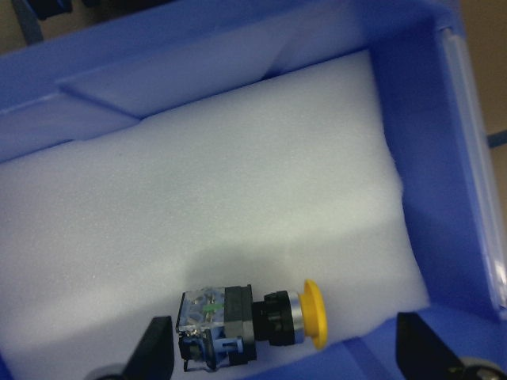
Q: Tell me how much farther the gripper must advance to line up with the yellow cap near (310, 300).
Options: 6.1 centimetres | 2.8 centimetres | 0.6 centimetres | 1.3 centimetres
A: 2.8 centimetres
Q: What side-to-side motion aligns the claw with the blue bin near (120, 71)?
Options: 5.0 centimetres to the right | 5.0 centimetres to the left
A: 5.0 centimetres to the left
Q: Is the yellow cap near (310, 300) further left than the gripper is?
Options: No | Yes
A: No
